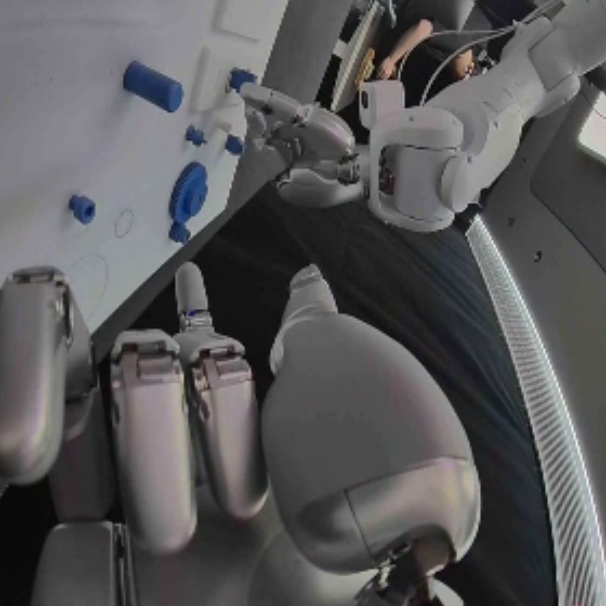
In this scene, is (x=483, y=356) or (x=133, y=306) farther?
(x=483, y=356)

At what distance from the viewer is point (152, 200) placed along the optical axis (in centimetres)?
24.6

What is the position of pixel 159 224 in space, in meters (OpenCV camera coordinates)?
(-0.151, -0.067, 0.280)

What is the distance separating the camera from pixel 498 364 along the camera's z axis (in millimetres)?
1487

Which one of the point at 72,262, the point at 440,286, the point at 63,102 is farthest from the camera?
the point at 440,286

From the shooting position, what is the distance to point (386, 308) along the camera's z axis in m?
1.280

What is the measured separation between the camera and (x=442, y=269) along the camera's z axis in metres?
1.880

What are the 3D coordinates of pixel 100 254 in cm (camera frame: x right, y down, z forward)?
(-16.5, -3.2, 20.2)

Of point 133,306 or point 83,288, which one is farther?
point 133,306

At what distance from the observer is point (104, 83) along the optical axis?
121mm

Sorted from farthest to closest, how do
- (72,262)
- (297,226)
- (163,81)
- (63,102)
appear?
(297,226) > (72,262) > (163,81) > (63,102)

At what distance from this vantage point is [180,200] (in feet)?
0.925

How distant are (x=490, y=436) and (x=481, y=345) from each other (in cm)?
54.5

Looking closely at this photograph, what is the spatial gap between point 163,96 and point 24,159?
0.079 metres

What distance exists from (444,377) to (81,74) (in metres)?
1.350

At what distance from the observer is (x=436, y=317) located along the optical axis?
4.764 ft

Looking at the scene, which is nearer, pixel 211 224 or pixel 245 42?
pixel 245 42

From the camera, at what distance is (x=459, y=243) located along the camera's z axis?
8.171ft

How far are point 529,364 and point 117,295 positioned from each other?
2.035 m

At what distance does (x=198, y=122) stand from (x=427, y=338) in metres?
1.274

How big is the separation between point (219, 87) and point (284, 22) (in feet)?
0.573

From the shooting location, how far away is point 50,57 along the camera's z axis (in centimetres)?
8.2

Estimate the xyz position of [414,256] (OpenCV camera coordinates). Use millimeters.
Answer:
(703, -232, 1772)
